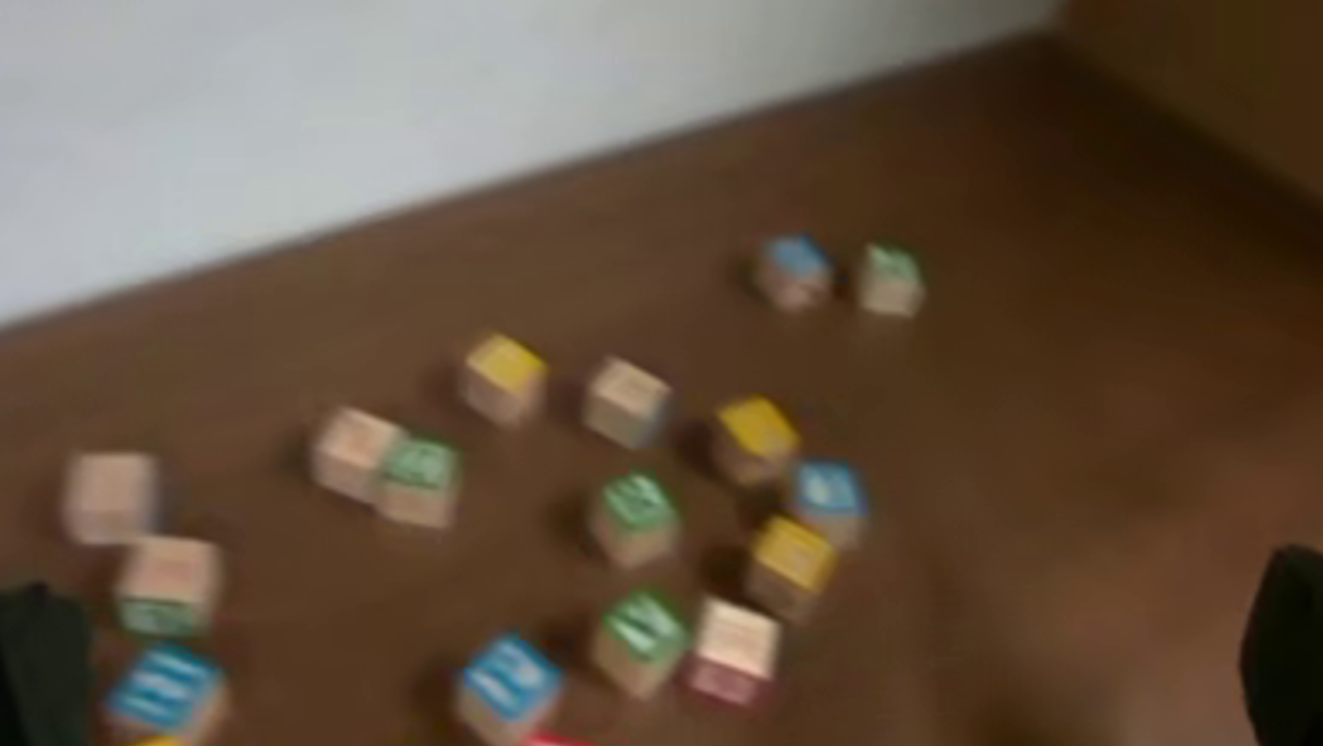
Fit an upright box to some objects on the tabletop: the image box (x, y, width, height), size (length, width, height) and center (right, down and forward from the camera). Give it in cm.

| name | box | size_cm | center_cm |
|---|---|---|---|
| wooden alphabet block | [591, 592, 100, 106] | [3.4, 3.1, 3.1] | [-1.0, 12.6, 52.6] |
| wooden alphabet block | [687, 599, 92, 106] | [3.7, 3.2, 3.0] | [3.2, 13.2, 53.2] |
| wooden alphabet block | [376, 438, 86, 92] | [3.7, 2.7, 3.1] | [-12.1, 5.7, 56.5] |
| wooden alphabet block | [591, 472, 89, 96] | [3.5, 3.4, 3.0] | [-1.5, 7.7, 57.3] |
| wooden alphabet block | [311, 407, 92, 96] | [3.7, 3.0, 3.2] | [-15.5, 4.5, 56.8] |
| wooden alphabet block | [714, 397, 86, 89] | [3.8, 3.4, 3.1] | [4.9, 4.2, 62.2] |
| wooden alphabet block | [462, 335, 85, 93] | [3.8, 3.0, 3.2] | [-8.7, 0.8, 62.1] |
| wooden alphabet block | [585, 359, 85, 89] | [4.1, 2.9, 3.2] | [-1.9, 2.1, 62.4] |

